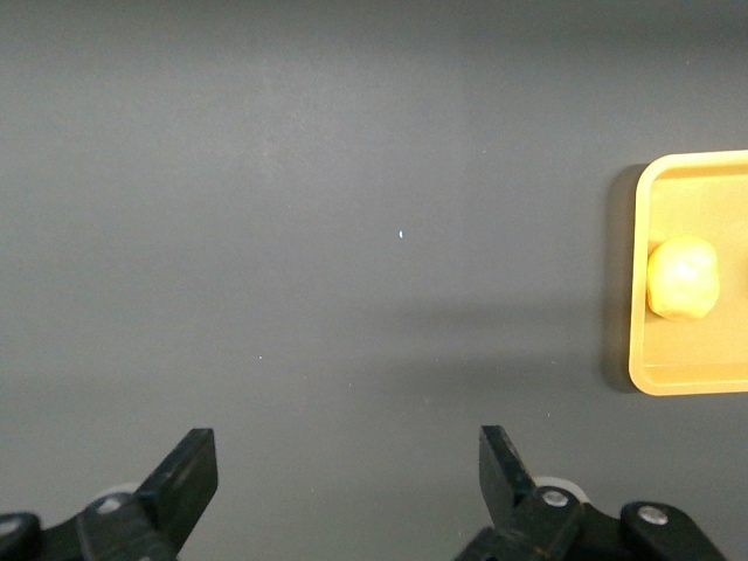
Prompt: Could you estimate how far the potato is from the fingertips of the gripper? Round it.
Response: 0.44 m

